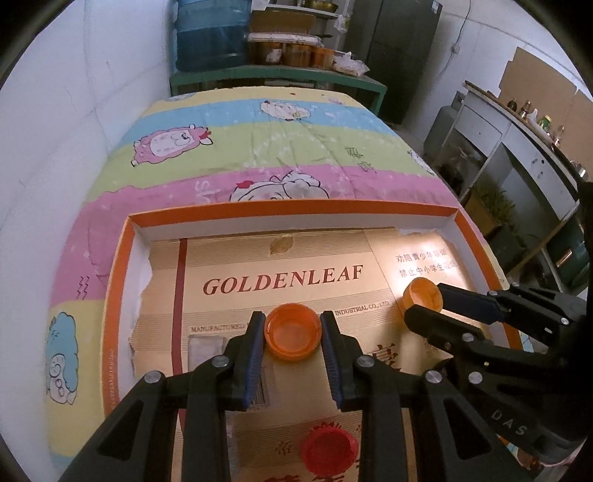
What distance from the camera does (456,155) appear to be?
41.03 inches

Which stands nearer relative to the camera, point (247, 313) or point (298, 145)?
point (247, 313)

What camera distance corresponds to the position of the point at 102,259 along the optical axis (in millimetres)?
141

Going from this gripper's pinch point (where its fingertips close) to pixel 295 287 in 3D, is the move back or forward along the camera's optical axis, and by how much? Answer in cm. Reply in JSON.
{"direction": "forward", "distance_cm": 2.0}

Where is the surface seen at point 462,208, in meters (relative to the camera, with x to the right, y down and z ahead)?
(0.246, -0.073, 0.260)

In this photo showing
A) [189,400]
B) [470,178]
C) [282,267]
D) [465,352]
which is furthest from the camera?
[470,178]

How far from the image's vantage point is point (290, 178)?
0.218m

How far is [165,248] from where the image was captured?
0.154 meters

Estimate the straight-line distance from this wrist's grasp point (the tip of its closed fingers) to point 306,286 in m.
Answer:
0.029

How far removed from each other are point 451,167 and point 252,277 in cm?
152.7

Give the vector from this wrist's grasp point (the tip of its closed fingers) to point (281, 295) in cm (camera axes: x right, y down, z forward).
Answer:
(-0.8, -1.1, 1.6)

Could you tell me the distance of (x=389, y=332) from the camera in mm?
138

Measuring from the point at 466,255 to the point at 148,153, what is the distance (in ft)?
1.279

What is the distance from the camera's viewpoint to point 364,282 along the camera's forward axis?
0.159 m

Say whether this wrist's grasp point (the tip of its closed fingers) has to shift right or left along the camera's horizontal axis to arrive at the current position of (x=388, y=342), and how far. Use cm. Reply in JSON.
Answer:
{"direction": "right", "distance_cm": 6.2}

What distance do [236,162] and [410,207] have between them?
0.182 m

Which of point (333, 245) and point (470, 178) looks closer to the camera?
point (333, 245)

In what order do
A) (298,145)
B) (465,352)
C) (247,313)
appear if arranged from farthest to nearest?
(298,145) > (247,313) > (465,352)

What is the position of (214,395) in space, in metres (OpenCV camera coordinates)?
(-0.025, 0.044, 0.060)

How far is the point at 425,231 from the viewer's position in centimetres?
20.0

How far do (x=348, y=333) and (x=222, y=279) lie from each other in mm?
90

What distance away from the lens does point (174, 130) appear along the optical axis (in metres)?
0.267

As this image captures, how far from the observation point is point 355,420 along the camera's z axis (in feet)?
0.347

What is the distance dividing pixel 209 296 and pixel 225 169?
141 mm

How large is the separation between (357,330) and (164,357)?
0.121 meters

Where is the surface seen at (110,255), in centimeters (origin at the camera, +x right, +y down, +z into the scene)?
(-15.3, -0.3, 14.5)
